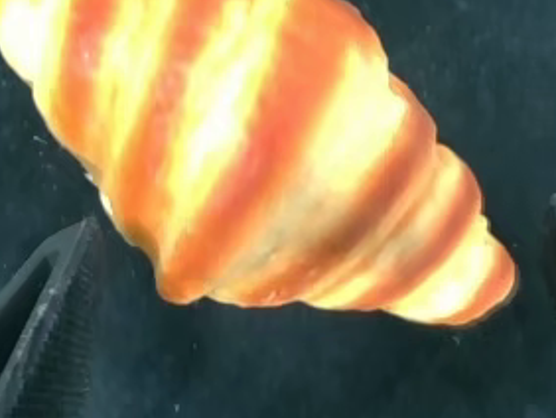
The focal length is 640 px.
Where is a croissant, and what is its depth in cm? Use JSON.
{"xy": [253, 146], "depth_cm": 13.0}
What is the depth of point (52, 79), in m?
0.137
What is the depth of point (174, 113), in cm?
13.1
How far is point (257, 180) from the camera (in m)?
0.131
